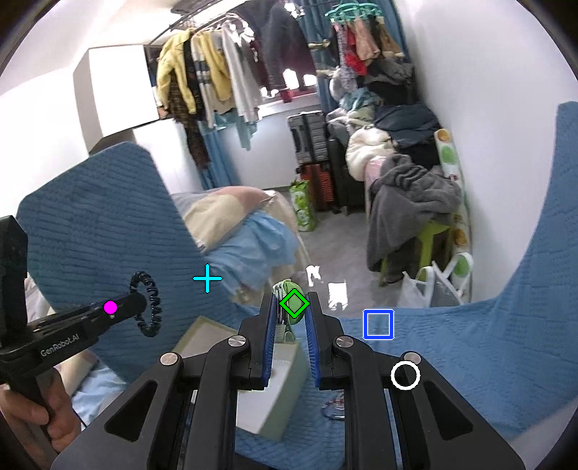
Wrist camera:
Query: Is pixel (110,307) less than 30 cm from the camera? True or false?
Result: true
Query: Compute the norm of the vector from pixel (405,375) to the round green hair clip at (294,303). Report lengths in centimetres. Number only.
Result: 6.8
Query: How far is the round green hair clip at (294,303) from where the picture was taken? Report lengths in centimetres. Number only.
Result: 11.2
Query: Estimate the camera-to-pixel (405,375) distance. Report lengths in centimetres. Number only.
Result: 5.6
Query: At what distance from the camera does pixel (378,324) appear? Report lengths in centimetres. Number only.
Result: 43.4
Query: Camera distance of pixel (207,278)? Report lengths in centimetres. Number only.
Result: 51.1
